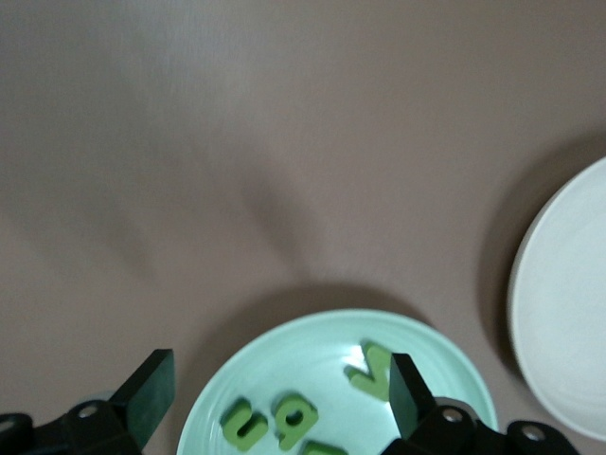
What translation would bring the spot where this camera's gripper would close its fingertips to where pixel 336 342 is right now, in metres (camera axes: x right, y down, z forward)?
(0.029, 0.006, 0.063)

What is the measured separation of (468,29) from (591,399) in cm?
26.3

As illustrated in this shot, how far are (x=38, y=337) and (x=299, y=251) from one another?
0.528 feet

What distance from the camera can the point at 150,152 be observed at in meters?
0.209

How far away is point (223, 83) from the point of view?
0.210m

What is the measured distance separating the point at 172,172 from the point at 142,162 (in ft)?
0.057

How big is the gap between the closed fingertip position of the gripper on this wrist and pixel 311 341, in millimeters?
61

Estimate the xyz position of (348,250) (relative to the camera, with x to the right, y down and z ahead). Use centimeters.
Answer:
(2.7, 1.2, 23.0)

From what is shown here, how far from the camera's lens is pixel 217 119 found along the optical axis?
0.693 ft

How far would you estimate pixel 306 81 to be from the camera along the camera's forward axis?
8.46 inches

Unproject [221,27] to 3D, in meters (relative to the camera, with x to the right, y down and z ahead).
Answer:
(-0.048, -0.115, 0.206)

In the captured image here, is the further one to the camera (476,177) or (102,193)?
(476,177)

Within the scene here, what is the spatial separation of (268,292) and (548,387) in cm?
19.9

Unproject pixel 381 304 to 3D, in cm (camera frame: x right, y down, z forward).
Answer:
(4.8, 4.7, 23.7)

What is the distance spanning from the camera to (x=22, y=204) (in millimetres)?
203

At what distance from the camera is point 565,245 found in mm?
242

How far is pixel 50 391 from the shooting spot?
217mm

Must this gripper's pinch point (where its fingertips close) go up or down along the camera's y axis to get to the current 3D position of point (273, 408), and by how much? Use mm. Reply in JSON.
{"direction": "down", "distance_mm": 48}

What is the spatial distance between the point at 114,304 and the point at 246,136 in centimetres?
12.7

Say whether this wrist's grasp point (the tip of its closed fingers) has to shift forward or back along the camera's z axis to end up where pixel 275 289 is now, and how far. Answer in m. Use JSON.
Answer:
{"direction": "forward", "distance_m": 0.063}

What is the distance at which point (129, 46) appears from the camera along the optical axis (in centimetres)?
20.1

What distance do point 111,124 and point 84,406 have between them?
15.1 centimetres

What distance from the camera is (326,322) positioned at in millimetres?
214

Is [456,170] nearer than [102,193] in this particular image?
No
